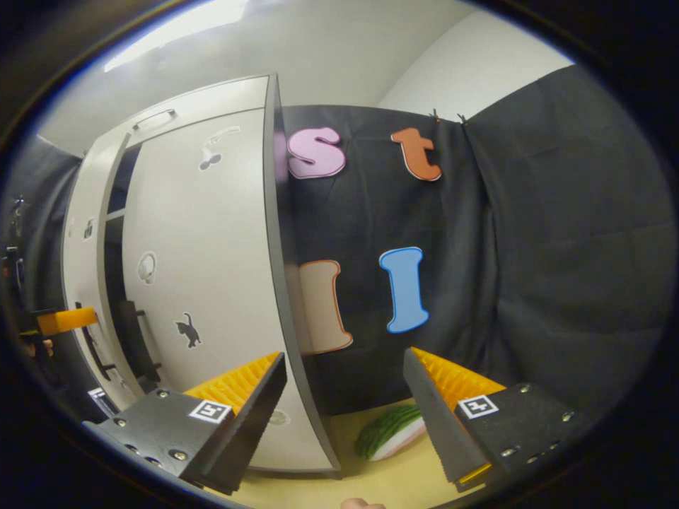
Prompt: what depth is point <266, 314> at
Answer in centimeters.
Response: 25.2 centimetres

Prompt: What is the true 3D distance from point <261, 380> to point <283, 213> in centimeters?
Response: 26.6 centimetres

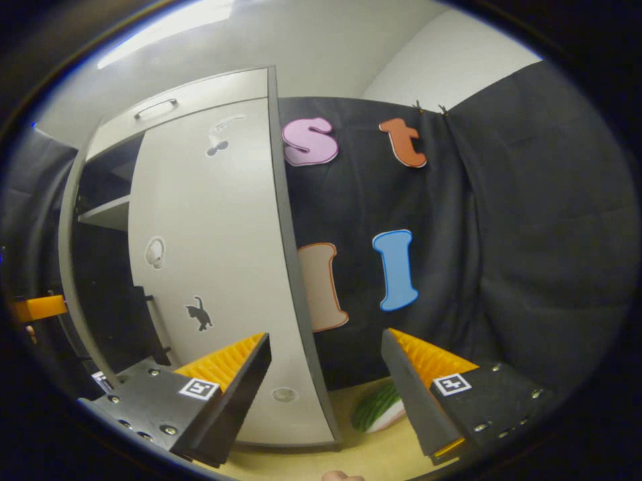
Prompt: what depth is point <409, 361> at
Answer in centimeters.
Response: 9.4 centimetres

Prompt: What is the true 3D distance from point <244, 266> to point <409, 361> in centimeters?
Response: 21.7 centimetres

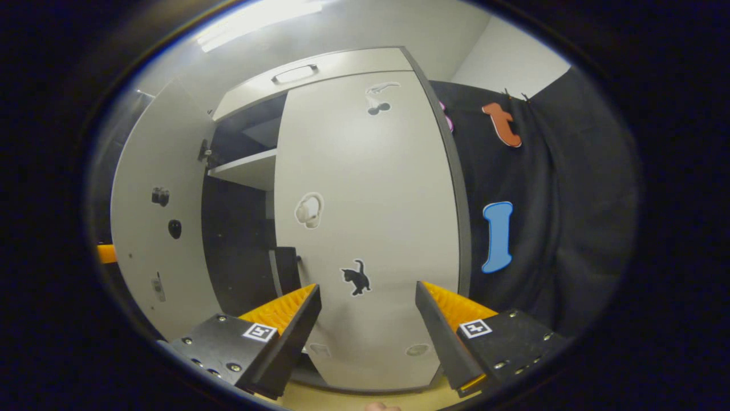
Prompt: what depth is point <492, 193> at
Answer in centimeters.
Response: 52.1 centimetres

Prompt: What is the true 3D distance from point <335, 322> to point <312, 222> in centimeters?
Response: 16.8 centimetres

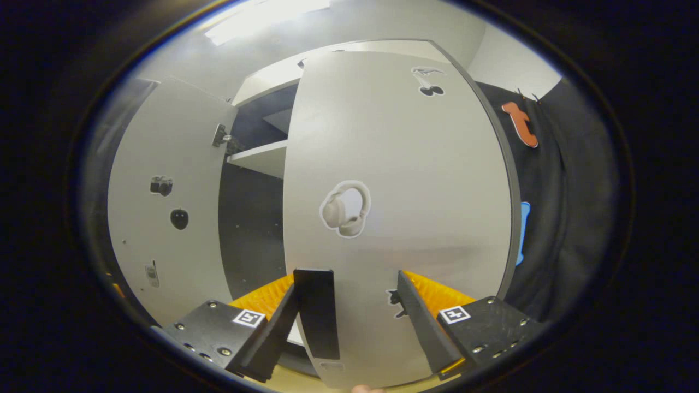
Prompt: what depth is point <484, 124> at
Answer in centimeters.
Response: 14.4 centimetres

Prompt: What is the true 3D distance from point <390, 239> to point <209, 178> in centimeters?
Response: 33.4 centimetres

